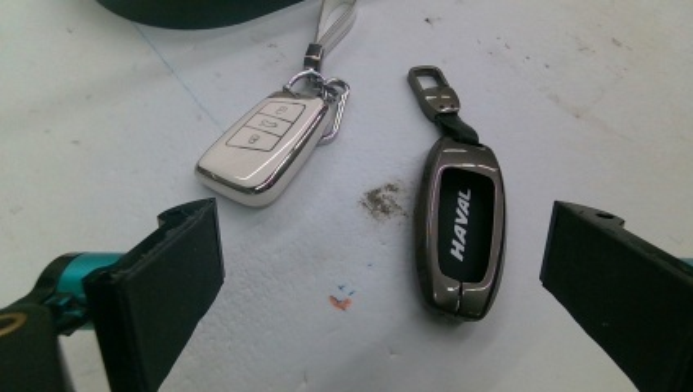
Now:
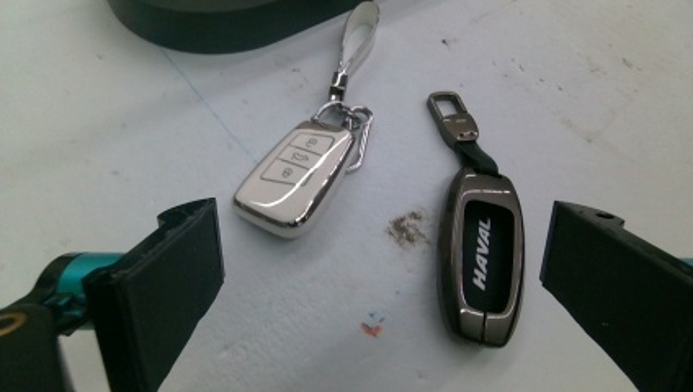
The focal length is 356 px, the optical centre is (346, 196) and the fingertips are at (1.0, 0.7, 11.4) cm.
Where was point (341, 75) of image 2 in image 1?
[315, 45]
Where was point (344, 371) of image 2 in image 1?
[308, 346]
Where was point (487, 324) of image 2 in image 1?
[464, 294]
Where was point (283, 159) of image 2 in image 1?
[251, 126]
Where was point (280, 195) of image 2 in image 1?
[245, 160]
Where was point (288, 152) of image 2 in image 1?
[256, 120]
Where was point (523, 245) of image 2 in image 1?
[504, 215]
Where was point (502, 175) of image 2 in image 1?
[483, 144]
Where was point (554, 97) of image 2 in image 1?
[541, 74]
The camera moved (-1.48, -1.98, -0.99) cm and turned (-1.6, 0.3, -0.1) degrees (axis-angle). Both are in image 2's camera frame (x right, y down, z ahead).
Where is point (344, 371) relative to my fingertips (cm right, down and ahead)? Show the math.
Same point in image 1: (308, 346)
Lens distortion: small
Corrected for the turn = (308, 346) rotated by (1.6, -0.3, 0.1) degrees = (306, 334)
Disparity in x = 306 - 344 = -38 px
Pixels from centre = 306 - 346 = -40 px
Depth = (focal length × move right - pixels from centre × move ahead) / disparity = (356 × (-1.48) - (-40) × (-0.99)) / (-38) = (-526.88 - 39.6) / (-38) = -566.48 / (-38) = 14.9 cm
Right of the camera = (x - centre x) × depth / focal length = (344 - 346) × 14.9 / 356 = -0.1 cm
Down from the camera = (y - centre y) × depth / focal length = (371 - 196) × 14.9 / 356 = 7.3 cm
From the fingertips = (right, down, depth) - fingertips = (-0.1, 7.3, 14.9) - (1.0, 0.7, 11.4) = (-1.1, 6.6, 3.5) cm
Is that point where the fingertips would close? no
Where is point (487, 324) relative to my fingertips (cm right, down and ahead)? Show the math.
Same point in image 1: (464, 294)
Lens distortion: small
Corrected for the turn = (464, 294) rotated by (1.6, -0.3, 0.1) degrees = (461, 283)
Disparity in y = 283 - 324 = -41 px
Pixels from centre = 283 - 196 = 87 px
Depth = (focal length × move down - pixels from centre × move ahead) / disparity = (356 × (-1.98) - 87 × (-0.99)) / (-41) = (-704.88 - (-86.13)) / (-41) = -618.75 / (-41) = 15.1 cm
Right of the camera = (x - centre x) × depth / focal length = (487 - 346) × 15.1 / 356 = 6.0 cm
Down from the camera = (y - centre y) × depth / focal length = (324 - 196) × 15.1 / 356 = 5.4 cm
From the fingertips = (right, down, depth) - fingertips = (6.0, 5.4, 15.1) - (1.0, 0.7, 11.4) = (5.0, 4.7, 3.7) cm
Is that point where the fingertips would close? no
